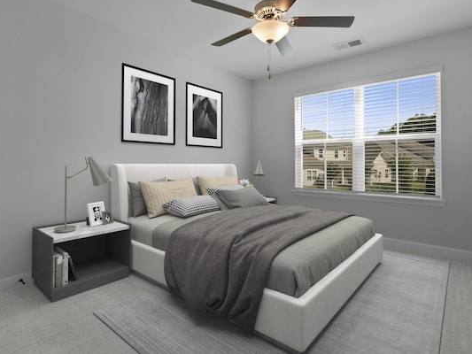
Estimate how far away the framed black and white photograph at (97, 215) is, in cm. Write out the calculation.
Edges: (96, 201), (96, 226)
Physical size ≈ 24.4 cm
Size in pixels = 226 - 201 = 25 px
Focal length ≈ 270 px
Depth = focal length · physical size / size in pixels = 270 · 24.4 / 25 = 263.5 cm
